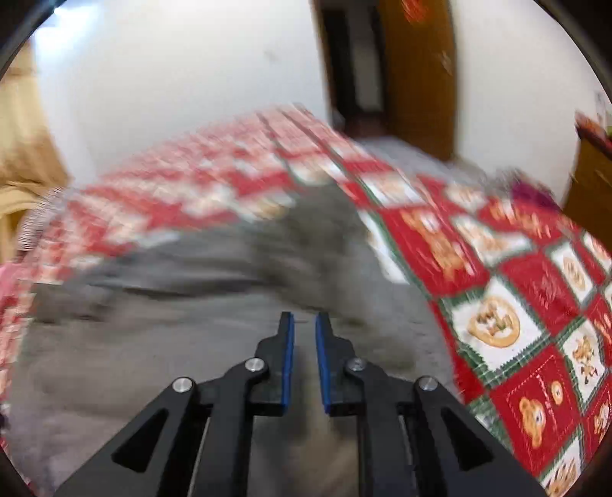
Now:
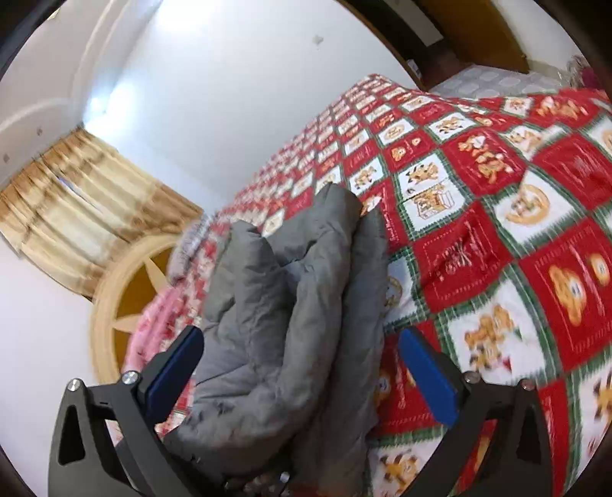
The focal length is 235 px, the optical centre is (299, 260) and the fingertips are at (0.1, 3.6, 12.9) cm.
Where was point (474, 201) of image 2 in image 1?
[428, 300]
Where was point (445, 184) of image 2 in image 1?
[387, 263]
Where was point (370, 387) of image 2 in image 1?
out of view
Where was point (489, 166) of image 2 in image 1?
[444, 259]
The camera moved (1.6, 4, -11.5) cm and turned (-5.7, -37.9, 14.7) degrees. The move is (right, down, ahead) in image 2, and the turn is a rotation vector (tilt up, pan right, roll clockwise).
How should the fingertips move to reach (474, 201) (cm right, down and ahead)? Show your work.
Match in image 1: (428, 300)
Lens distortion: noticeable, but triangulation still works here
With the camera's turn undone = (428, 300) rotated by (5.7, 37.9, -14.7) degrees = (853, 197)
Shift in x = 853 - 474 = 379 px
Pixels from centre = 853 - 299 = 554 px
Depth = (focal length · move right - pixels from centre · move ahead) / shift = (235 · 1.6 - 554 · (-11.5)) / 379 = (376 - (-6371)) / 379 = 6747 / 379 = 17.8 cm
Right of the camera ≈ 17.1 cm
Down from the camera ≈ -5.7 cm
From the fingertips = (right, down, depth) - fingertips = (17.1, -5.7, 17.8) - (0.1, 3.6, 12.9) = (17.0, -9.3, 4.9) cm
Between the fingers? no
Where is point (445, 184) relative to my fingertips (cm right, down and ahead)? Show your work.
Match in image 1: (387, 263)
Lens distortion: too large to triangulate
Estimated depth ≈ 23.2 cm
Right of the camera ≈ 17.6 cm
Down from the camera ≈ -9.1 cm
From the fingertips = (right, down, depth) - fingertips = (17.6, -9.1, 23.2) - (0.1, 3.6, 12.9) = (17.5, -12.7, 10.3) cm
Between the fingers? no
